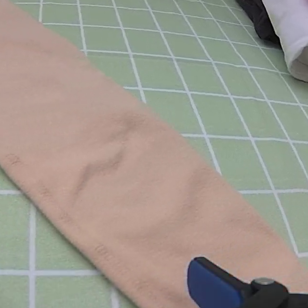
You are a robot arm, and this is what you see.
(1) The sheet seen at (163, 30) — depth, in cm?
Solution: 33.5 centimetres
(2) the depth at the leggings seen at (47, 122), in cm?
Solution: 21.3 centimetres
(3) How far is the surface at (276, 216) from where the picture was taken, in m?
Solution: 0.214 metres
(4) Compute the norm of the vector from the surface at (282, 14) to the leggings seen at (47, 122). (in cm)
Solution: 25.4 centimetres
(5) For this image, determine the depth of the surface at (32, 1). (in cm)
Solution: 32.8 centimetres
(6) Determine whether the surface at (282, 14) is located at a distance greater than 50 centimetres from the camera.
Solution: No
